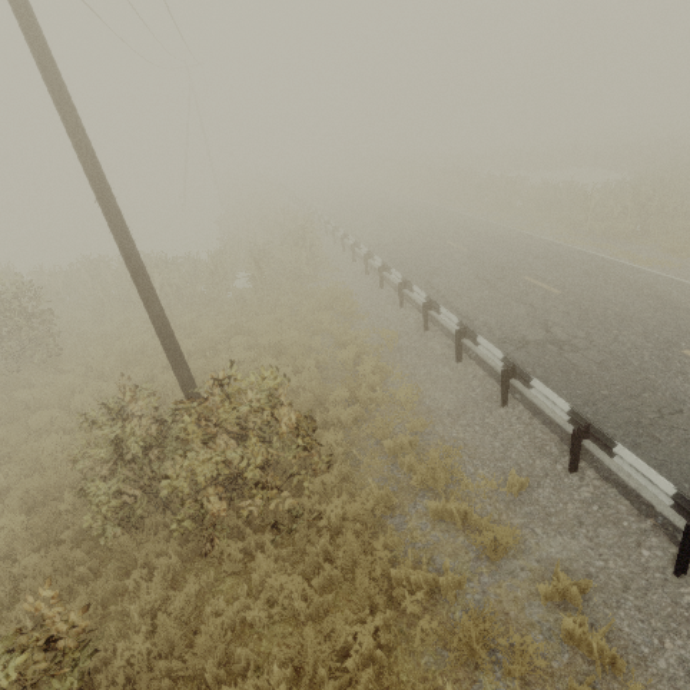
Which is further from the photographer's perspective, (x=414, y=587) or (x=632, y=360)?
(x=632, y=360)

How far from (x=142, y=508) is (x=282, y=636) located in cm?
305

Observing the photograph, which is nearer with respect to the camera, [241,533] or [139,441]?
[139,441]

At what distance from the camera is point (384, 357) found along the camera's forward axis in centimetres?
1184

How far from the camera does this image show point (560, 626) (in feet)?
17.8

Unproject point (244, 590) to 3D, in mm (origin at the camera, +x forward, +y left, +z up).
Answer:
(6297, 1366, -3302)

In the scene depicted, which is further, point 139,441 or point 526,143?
point 526,143

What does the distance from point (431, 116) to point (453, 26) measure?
37.1ft

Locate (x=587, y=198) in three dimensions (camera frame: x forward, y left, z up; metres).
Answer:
(19.51, -10.40, 6.33)

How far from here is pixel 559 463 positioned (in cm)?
772

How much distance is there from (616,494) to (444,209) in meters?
22.8

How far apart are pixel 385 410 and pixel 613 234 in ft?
47.7

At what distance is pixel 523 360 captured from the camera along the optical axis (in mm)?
10465

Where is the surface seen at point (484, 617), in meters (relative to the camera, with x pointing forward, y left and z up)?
(5.63, -1.68, -3.26)

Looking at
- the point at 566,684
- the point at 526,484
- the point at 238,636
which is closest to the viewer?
the point at 566,684

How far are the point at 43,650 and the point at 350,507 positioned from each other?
3.86 metres

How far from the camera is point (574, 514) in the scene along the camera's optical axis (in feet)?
22.2

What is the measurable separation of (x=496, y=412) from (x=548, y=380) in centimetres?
148

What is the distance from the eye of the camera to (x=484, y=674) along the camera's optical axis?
5.00 meters

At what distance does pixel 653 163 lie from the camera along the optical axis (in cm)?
2859

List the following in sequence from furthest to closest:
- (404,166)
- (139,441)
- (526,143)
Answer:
(526,143), (404,166), (139,441)
